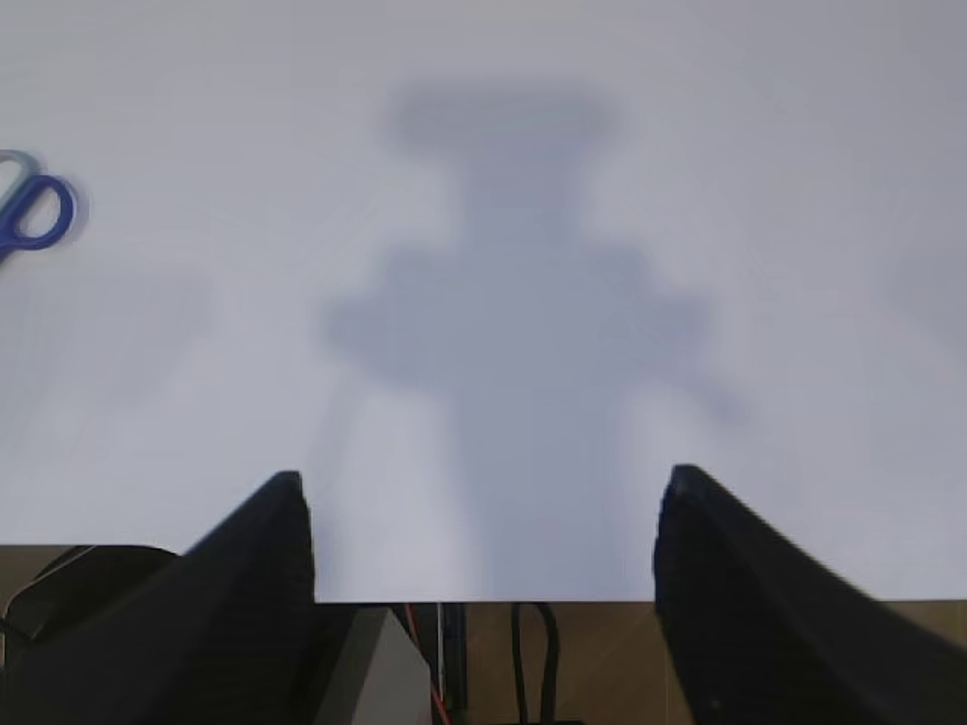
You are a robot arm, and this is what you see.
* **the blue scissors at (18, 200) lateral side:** Left
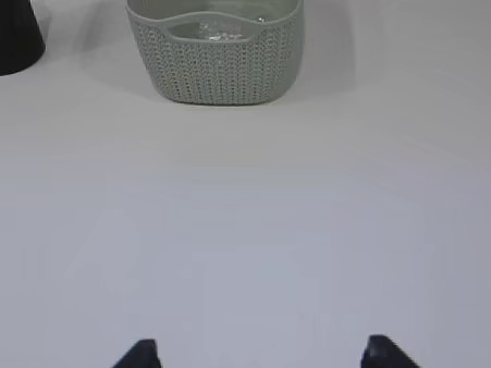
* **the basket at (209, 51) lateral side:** Left
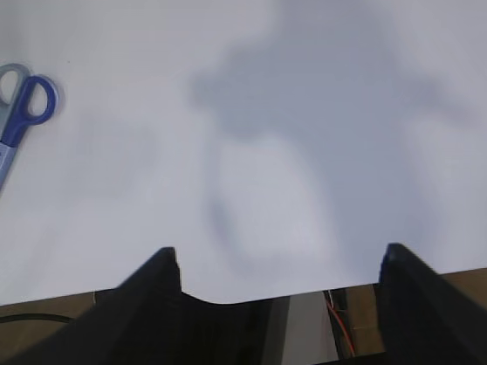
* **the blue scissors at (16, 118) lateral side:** Left
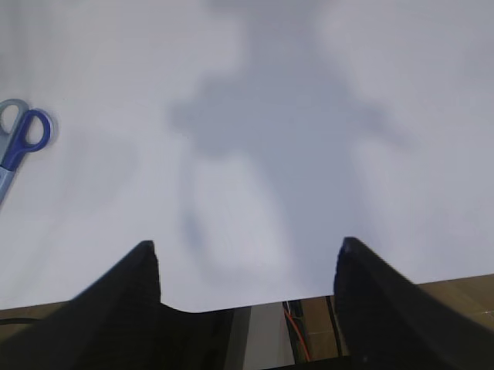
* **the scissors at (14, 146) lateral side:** Left
